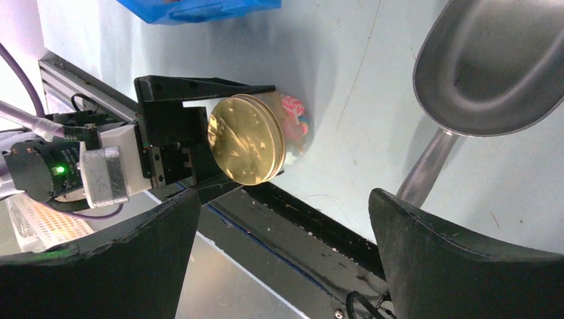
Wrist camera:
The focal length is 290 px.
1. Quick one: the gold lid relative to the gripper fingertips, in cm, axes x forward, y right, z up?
(10.5, -3.3, 3.6)
